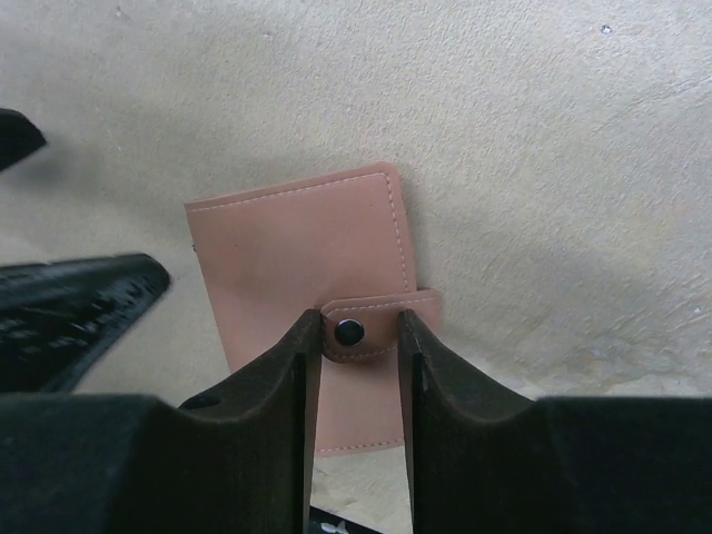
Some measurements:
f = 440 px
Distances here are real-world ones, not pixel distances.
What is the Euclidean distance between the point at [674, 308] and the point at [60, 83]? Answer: Somewhere around 0.230 m.
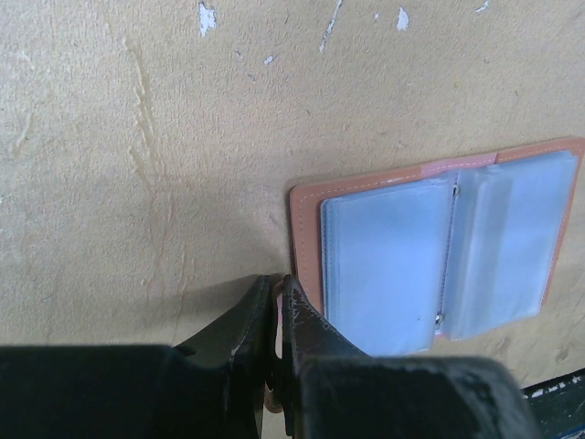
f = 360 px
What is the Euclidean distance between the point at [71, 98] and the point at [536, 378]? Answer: Somewhere around 0.330 m.
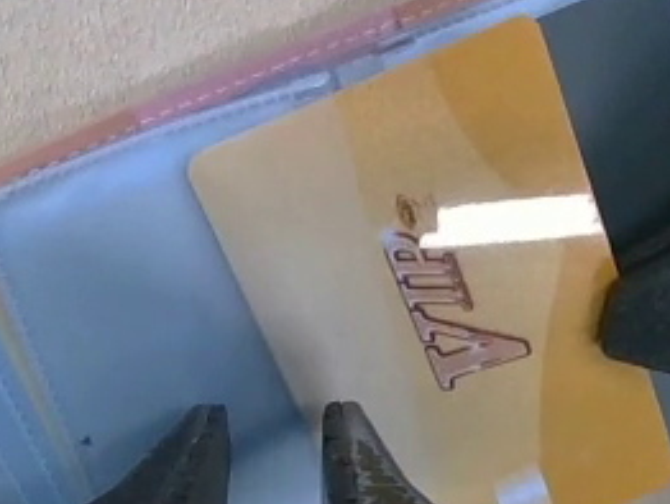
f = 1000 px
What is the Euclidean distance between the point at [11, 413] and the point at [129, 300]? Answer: Somewhere around 0.025 m.
